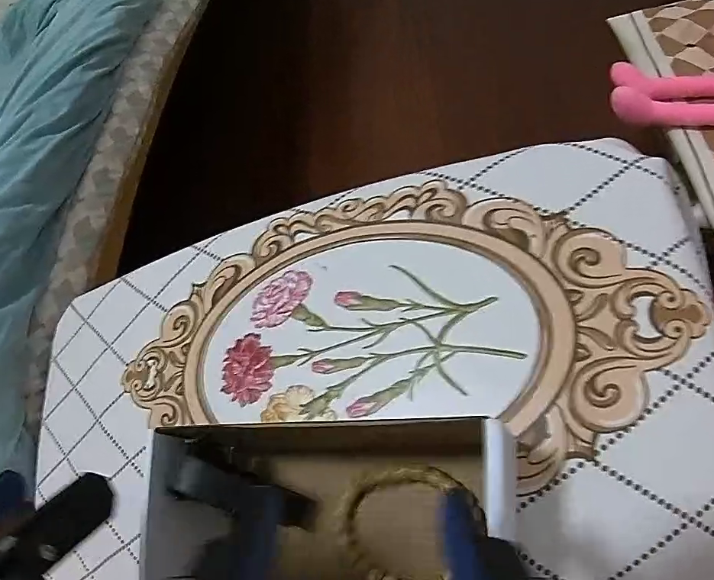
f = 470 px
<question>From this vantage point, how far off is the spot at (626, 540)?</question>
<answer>roughly 17.1 centimetres</answer>
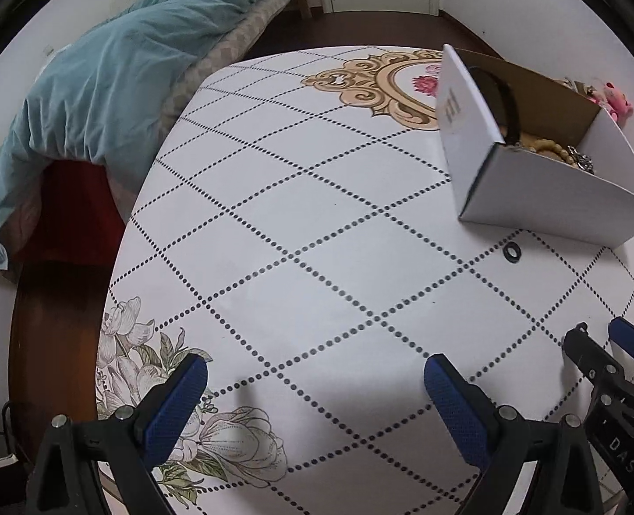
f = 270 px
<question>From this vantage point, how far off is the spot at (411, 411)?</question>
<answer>roughly 11.7 centimetres</answer>
